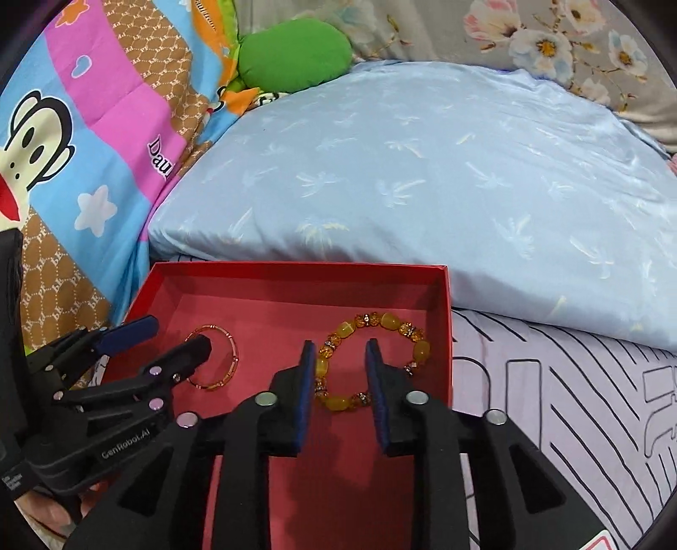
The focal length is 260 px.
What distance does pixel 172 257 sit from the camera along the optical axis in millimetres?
290

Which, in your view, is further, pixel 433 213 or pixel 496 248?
pixel 433 213

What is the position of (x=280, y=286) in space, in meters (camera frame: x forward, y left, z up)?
(0.187, 0.043, -0.001)

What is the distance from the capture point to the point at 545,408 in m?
0.114

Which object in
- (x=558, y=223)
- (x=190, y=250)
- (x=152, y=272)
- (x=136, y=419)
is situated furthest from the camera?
(x=190, y=250)

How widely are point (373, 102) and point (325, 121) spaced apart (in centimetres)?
11.2

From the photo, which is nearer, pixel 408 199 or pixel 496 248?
pixel 496 248

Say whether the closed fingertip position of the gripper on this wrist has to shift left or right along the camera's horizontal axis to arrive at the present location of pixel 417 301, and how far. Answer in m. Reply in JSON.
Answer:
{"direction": "right", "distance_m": 0.050}

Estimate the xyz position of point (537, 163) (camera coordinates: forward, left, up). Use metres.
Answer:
(0.209, -0.223, 0.137)

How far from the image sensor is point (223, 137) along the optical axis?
411 mm

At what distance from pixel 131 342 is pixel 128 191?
9.21 inches

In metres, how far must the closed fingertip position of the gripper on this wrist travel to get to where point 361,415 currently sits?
0.046

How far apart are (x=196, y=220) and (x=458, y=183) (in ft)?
0.872

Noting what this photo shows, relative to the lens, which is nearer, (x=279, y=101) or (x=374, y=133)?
(x=374, y=133)

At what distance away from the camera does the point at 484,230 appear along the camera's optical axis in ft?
0.554

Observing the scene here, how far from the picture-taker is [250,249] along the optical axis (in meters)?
0.213

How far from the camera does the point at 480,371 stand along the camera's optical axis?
0.142 m

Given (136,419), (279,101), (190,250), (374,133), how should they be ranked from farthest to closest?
1. (279,101)
2. (374,133)
3. (190,250)
4. (136,419)

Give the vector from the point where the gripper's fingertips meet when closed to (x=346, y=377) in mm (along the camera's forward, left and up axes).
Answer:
(30, -3, -22)

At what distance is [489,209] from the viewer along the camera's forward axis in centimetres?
18.0

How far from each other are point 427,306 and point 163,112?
1.464 ft

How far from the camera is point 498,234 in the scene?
16.5 centimetres

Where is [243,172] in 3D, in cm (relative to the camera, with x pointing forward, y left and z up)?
(28.5, 11.8, 13.7)

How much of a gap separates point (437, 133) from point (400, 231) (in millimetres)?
188

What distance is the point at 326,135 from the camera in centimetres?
30.7

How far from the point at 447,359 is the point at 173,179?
0.419 meters

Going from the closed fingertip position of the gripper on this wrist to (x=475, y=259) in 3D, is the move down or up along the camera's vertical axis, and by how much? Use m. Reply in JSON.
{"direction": "up", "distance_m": 0.053}
